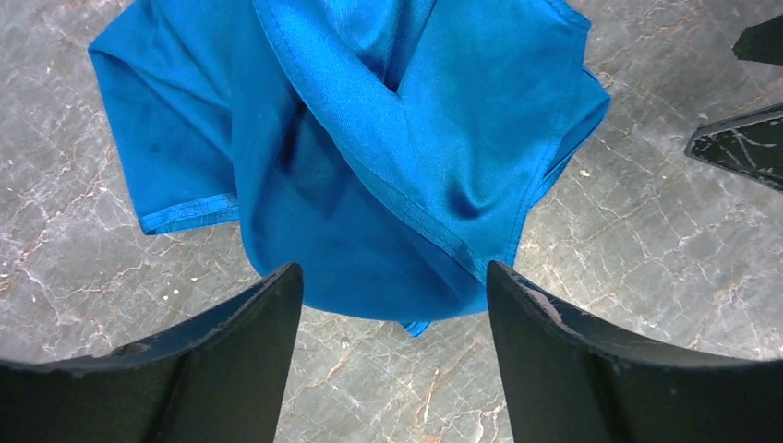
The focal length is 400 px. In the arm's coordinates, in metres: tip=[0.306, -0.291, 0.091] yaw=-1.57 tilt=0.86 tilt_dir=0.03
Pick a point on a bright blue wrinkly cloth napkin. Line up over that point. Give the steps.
Bright blue wrinkly cloth napkin: at (366, 125)
Where the gripper would land: (394, 263)
Offset right in the image ≈ -0.011 m
Offset up in the image ≈ 0.056 m
Image right, in the arm's axes = (cos(yaw), sin(yaw)) = (cos(-1.57), sin(-1.57)) = (0.001, -1.000)
Image up, in the arm's axes = (-sin(yaw), cos(yaw)) = (1.000, 0.001)
Move = offset right × image right + offset up × image up = -0.011 × (0.001, -1.000) + 0.056 × (1.000, 0.001) = (0.056, 0.011) m
New position = tip + move = (0.306, -0.291) + (0.056, 0.011) = (0.362, -0.280) m
Length of the move = √(0.056² + 0.011²) = 0.057 m
Lined up to begin with (within 0.02 m)? 0.057 ≥ 0.02, so no
